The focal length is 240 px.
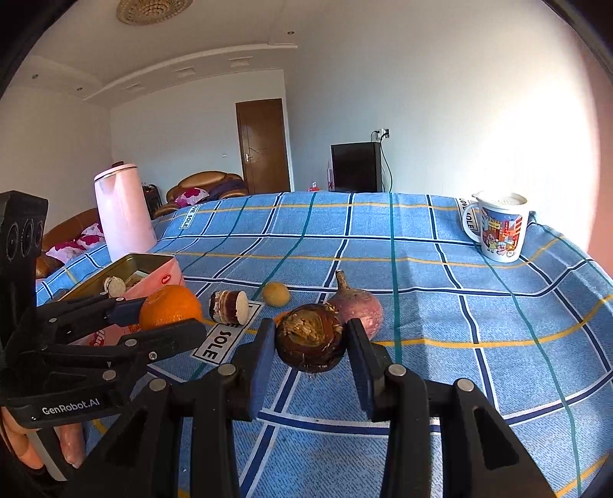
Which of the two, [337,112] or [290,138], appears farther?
[290,138]

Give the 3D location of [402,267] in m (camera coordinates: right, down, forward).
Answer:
(0.120, 0.005, 0.288)

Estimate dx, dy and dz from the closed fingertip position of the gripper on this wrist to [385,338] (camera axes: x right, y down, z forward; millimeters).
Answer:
(63, 26, 56)

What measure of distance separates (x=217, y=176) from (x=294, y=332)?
13.143 feet

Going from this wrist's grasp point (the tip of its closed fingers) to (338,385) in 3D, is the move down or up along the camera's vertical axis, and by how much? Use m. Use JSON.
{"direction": "down", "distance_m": 0.050}

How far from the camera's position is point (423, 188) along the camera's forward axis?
1.320 metres

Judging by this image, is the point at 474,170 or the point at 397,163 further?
the point at 397,163

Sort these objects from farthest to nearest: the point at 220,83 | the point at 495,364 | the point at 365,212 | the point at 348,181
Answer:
the point at 220,83
the point at 348,181
the point at 365,212
the point at 495,364

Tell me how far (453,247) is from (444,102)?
3.774 ft

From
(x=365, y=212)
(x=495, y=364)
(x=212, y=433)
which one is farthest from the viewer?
(x=365, y=212)

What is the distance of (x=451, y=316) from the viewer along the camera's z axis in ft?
0.642

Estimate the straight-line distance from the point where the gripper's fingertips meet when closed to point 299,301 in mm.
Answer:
122

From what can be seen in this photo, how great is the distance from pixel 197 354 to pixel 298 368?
0.407ft

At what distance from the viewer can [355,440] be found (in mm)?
109

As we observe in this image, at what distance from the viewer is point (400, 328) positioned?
0.191 m

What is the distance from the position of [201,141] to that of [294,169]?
6.101 ft

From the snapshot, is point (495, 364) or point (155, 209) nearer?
point (495, 364)

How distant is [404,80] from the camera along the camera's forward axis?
109.8 centimetres

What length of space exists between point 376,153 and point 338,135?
3.305 ft

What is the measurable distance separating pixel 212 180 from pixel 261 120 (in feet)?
5.000

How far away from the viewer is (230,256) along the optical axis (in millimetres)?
375

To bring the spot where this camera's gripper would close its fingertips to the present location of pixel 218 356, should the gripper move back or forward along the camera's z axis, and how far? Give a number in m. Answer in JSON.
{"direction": "forward", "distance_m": 0.054}

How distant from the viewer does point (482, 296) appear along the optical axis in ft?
0.695

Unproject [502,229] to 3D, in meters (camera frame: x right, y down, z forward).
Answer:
(0.278, -0.050, 0.253)

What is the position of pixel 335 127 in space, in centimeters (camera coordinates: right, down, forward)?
(27.7, -148.9, 225.0)

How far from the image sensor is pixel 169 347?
0.333ft

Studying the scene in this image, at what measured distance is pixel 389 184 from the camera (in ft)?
5.385
